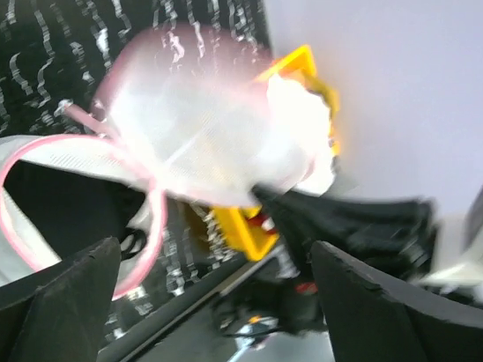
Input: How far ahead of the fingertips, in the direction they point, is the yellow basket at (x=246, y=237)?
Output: approximately 21.3 centimetres
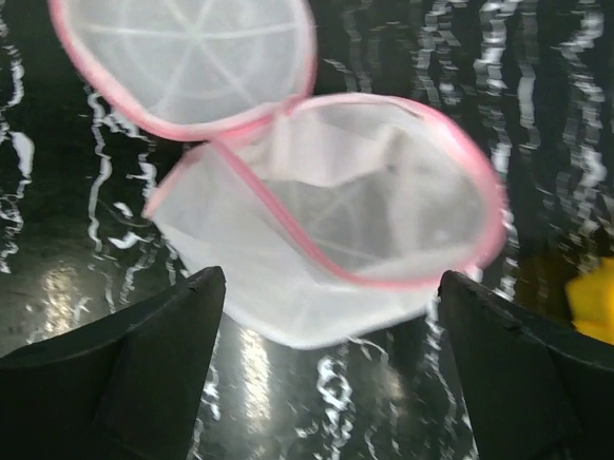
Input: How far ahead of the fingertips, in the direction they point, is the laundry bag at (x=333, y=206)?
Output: approximately 9.6 centimetres
